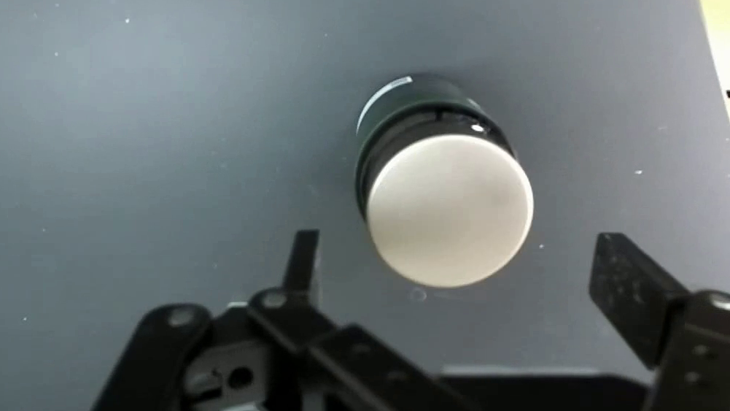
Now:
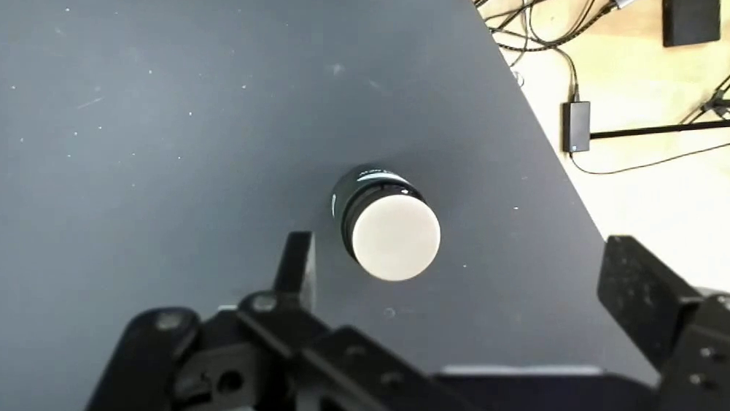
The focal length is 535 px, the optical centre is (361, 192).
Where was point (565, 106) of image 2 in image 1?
hidden
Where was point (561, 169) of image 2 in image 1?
[724, 120]
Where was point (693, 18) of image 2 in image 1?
out of view
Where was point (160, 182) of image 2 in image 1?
[103, 62]
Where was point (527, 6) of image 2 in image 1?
out of view
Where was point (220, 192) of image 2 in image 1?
[192, 89]
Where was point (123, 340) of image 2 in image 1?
on the gripper
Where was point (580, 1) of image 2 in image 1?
out of view
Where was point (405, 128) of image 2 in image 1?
[487, 24]
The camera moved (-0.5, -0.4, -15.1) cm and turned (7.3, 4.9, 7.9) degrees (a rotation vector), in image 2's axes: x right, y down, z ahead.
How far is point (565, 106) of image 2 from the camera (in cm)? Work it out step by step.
Match in image 1: hidden, so can't triangulate
Depth by eye ~ 127.3 cm
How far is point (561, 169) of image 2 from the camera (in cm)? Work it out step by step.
Match in image 1: (724, 120)
Lens distortion: small
With the camera's turn undone = (724, 120) rotated by (-7.3, -4.9, -7.9) degrees = (649, 147)
Parallax in x = 649 - 561 = 88 px
Pixels from centre = 649 - 361 = 288 px
Depth = (focal length * move right - pixels from centre * move ahead) / parallax = (535 * (-0.5) - 288 * (-15.1)) / 88 = (-267.5 - (-4348.8)) / 88 = 4081.3 / 88 = 46.4 cm
